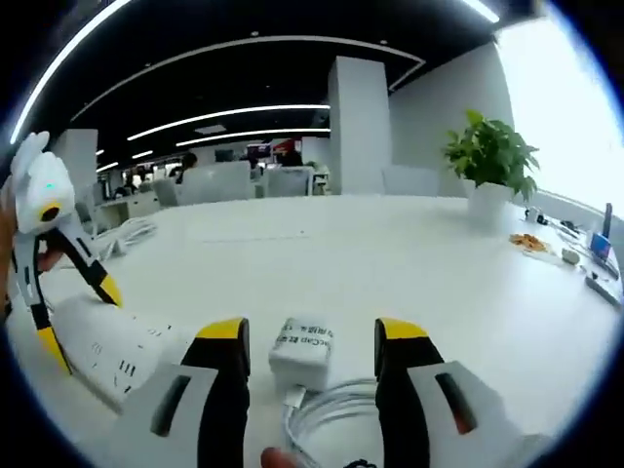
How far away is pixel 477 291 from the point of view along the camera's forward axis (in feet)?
0.59

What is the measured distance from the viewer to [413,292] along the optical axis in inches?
7.86

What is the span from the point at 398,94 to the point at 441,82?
1058 mm

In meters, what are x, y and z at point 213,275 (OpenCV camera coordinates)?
(-0.132, 0.057, 0.250)

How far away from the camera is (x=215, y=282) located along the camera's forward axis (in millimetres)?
233

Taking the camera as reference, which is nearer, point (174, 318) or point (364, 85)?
point (174, 318)

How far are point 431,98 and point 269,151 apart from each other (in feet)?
11.29

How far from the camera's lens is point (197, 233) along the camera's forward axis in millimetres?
441

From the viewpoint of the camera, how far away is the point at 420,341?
0.07 meters

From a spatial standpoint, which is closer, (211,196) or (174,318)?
(174,318)

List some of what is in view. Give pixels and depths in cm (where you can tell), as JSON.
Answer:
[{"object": "charger", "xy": [303, 352], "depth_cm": 9.6}, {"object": "cable", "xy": [331, 411]}, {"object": "potted plant", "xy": [492, 156]}, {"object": "strip", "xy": [112, 353]}]

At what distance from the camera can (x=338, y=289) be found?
0.719 feet

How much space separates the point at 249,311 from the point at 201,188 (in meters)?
1.15

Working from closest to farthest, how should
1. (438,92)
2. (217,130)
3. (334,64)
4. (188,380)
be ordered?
(188,380) < (438,92) < (334,64) < (217,130)

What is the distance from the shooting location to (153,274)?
9.47 inches

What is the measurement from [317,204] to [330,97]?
8.705ft

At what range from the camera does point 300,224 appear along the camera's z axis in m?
0.48

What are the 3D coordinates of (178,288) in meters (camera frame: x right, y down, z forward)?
(-0.166, 0.069, 0.213)
